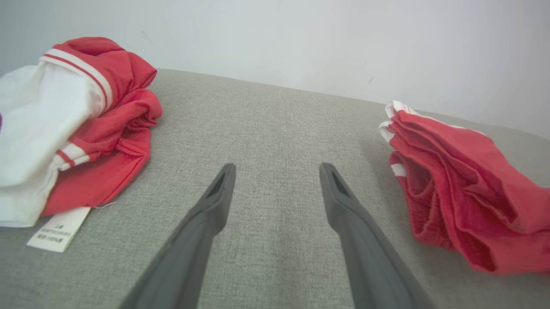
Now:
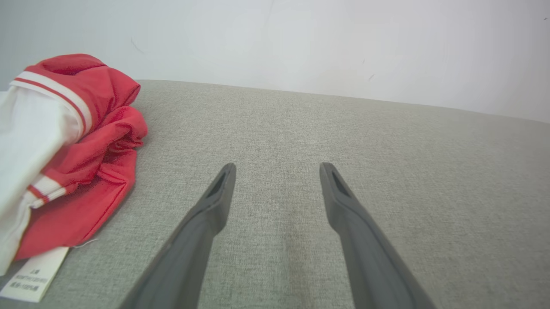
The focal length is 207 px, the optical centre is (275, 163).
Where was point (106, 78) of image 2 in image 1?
[126, 61]
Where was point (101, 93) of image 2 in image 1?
[122, 75]
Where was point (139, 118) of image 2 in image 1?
[155, 100]
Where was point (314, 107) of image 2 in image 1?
[315, 103]
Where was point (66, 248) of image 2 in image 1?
[88, 208]
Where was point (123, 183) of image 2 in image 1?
[141, 156]
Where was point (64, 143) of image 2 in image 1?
[89, 116]
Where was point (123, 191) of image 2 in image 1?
[140, 162]
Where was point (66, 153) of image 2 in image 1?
[90, 125]
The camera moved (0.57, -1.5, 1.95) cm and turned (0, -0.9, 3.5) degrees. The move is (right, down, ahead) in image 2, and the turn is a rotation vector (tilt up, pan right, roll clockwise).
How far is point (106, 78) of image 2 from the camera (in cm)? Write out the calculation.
In image 1: (126, 61)
Lens distortion: too large to triangulate
Depth ≈ 19.8 cm
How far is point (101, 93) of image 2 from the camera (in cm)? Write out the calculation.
In image 1: (122, 75)
Lens distortion: too large to triangulate
Depth ≈ 18.9 cm
